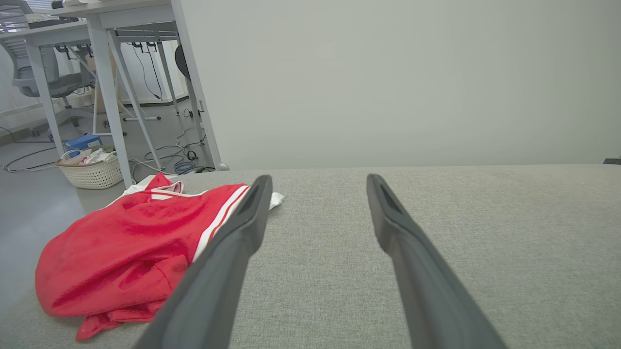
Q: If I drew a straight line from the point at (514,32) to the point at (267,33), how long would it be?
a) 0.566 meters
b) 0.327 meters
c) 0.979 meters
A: a) 0.566 meters
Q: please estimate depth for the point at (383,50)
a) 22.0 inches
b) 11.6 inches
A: a) 22.0 inches
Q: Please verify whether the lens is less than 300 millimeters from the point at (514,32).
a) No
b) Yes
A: a) No
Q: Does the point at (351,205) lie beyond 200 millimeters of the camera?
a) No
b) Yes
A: b) Yes
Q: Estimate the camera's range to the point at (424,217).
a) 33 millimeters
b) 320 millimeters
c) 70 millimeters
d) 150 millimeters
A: b) 320 millimeters
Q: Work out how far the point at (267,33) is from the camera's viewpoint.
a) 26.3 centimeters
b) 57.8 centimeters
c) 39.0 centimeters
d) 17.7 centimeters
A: b) 57.8 centimeters
